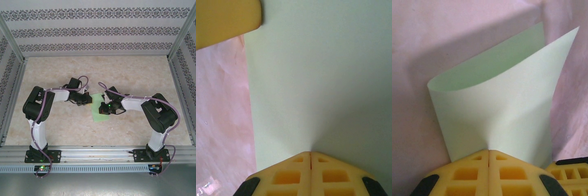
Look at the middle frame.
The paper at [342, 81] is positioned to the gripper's right.
